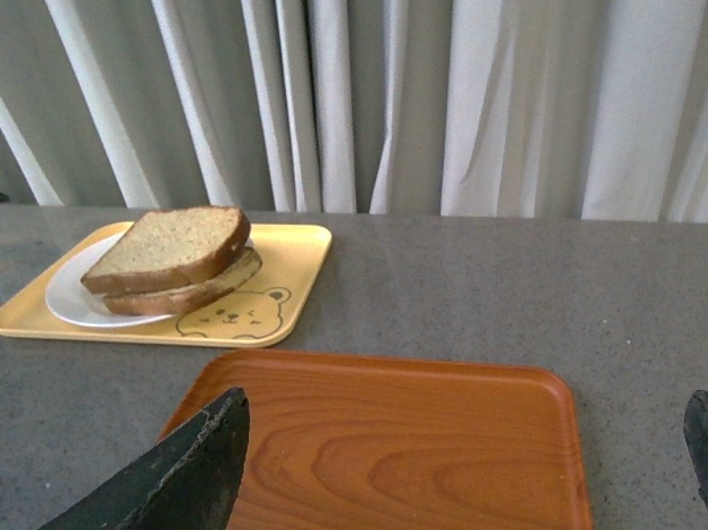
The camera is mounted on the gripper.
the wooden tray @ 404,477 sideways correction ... 2.2 centimeters to the left
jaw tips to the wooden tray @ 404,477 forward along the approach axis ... 17.2 centimeters
